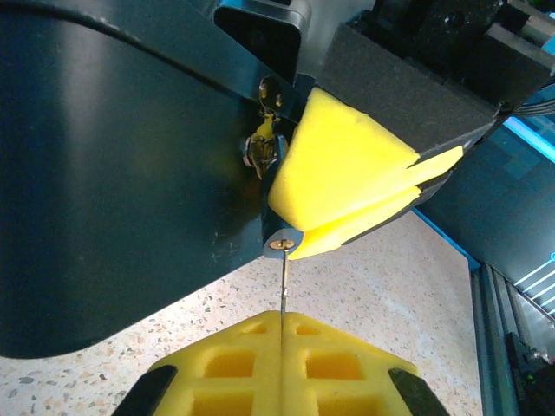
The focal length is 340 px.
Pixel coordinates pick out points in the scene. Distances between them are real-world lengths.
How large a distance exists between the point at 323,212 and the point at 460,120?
1.95 inches

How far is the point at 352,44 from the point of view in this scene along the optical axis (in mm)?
108

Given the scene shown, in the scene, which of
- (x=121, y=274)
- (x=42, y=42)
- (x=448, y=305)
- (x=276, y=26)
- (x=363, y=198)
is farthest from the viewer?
(x=448, y=305)

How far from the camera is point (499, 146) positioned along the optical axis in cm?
58.0

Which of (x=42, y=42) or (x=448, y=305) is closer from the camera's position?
(x=42, y=42)

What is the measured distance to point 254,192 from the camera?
0.124m

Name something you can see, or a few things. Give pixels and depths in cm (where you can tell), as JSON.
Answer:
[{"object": "key", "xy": [284, 285]}, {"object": "padlock", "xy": [283, 243], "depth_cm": 10.7}]

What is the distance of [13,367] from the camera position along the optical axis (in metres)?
0.142

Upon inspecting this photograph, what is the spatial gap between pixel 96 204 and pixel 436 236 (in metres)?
0.610

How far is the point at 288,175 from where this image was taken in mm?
98

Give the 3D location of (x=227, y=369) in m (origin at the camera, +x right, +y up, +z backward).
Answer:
(-0.011, -0.036, -0.074)

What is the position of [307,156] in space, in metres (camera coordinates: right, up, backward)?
(0.009, 0.015, -0.097)

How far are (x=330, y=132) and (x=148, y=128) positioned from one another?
49 mm

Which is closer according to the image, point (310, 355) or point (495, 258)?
point (310, 355)

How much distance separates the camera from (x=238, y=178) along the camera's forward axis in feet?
0.371

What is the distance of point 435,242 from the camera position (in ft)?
1.845

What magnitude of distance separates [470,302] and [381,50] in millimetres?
459

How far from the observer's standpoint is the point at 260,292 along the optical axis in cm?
25.5
